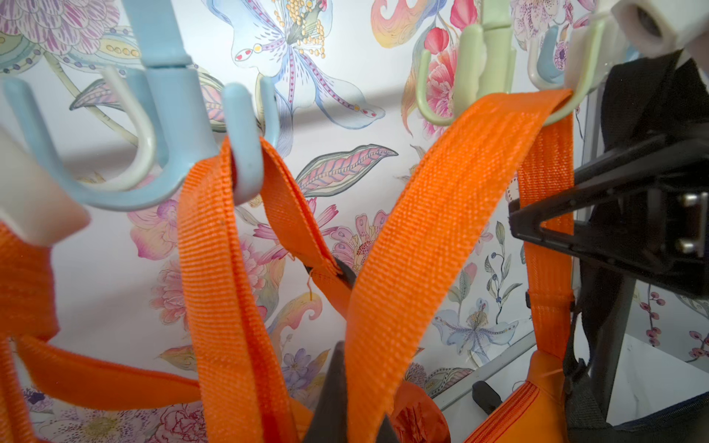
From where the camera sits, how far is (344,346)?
8.5cm

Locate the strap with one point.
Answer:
[422, 230]

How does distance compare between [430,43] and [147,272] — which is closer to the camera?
[147,272]

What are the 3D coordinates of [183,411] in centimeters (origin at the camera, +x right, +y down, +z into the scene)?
(-20.8, 22.7, 30.8)

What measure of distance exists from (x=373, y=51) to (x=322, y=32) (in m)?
0.065

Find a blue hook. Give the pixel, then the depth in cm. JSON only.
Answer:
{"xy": [168, 127], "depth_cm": 8.1}

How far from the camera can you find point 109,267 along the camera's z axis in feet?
0.820

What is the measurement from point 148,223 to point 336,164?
213 mm

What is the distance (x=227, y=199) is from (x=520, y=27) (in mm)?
504

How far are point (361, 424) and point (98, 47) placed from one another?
33.2cm

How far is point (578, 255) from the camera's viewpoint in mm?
135

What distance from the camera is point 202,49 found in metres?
0.246

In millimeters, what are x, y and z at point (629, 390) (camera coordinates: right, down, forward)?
(452, 264, 402)

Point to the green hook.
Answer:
(480,76)

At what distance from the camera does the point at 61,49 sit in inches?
8.26

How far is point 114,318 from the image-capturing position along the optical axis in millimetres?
260

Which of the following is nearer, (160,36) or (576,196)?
(160,36)

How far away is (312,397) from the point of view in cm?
37.7

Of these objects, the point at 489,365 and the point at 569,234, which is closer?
the point at 569,234

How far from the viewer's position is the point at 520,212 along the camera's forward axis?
0.147 metres
